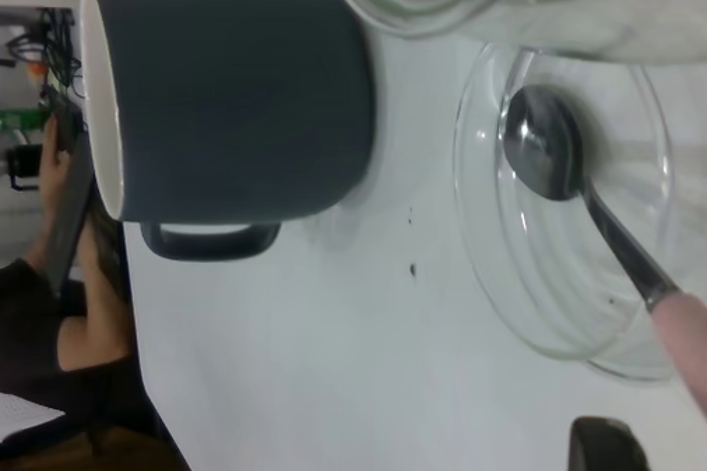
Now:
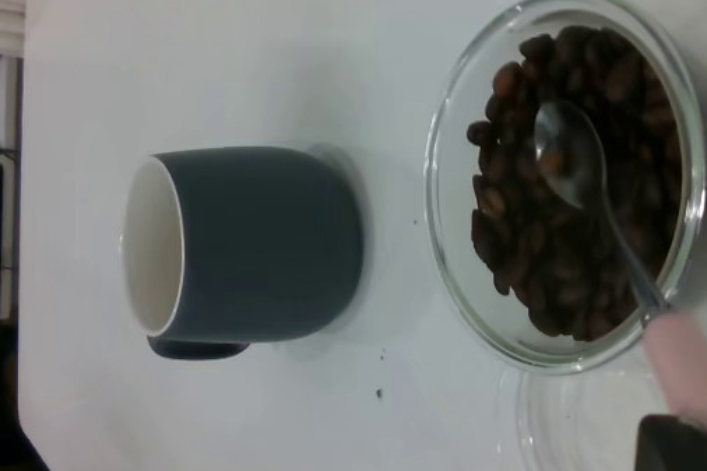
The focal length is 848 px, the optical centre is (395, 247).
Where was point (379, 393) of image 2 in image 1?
[412, 269]
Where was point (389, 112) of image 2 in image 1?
out of view
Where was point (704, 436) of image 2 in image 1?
on the gripper
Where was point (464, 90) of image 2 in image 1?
out of view
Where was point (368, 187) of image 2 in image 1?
hidden
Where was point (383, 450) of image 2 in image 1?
[424, 343]
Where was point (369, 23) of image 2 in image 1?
out of view
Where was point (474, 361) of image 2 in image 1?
[505, 194]
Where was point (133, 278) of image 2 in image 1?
[105, 161]
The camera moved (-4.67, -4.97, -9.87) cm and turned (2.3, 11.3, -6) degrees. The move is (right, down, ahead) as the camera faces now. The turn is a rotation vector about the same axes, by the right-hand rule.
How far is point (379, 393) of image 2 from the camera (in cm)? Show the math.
In image 1: (412, 269)
Lens distortion: small
Corrected for the turn = (412, 269) rotated by (-2.3, -11.3, 6) degrees = (239, 297)
Disparity in x = 239 − 379 = -140 px
Pixels from centre = 239 − 395 = -156 px
Depth = (focal length × move right − pixels from centre × move ahead) / disparity = (848 × (-4.67) − (-156) × (-9.87)) / (-140) = (-3960.16 − 1539.72) / (-140) = -5499.88 / (-140) = 39.3 cm
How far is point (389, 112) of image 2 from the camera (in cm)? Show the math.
In image 1: out of view, so can't triangulate
Depth by eye ≈ 37.9 cm
